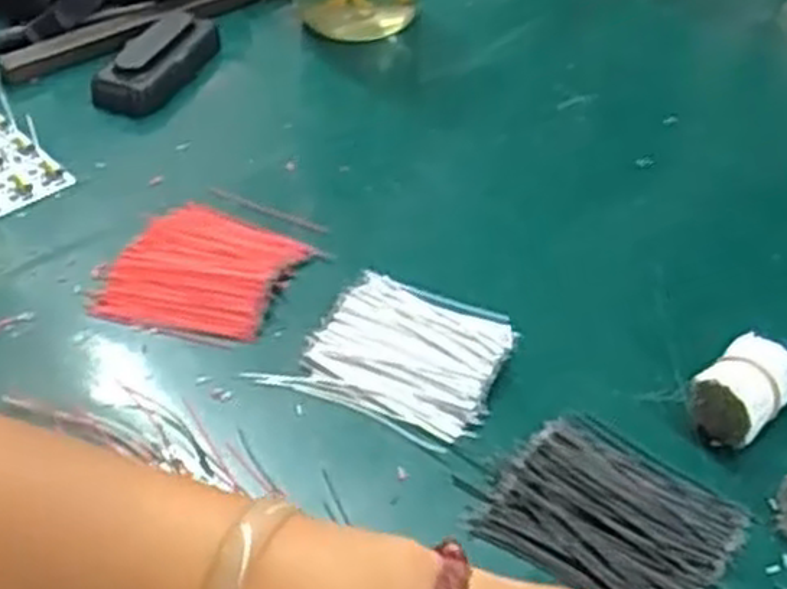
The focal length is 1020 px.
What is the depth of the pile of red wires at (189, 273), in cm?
55.0
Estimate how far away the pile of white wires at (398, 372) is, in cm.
49.7
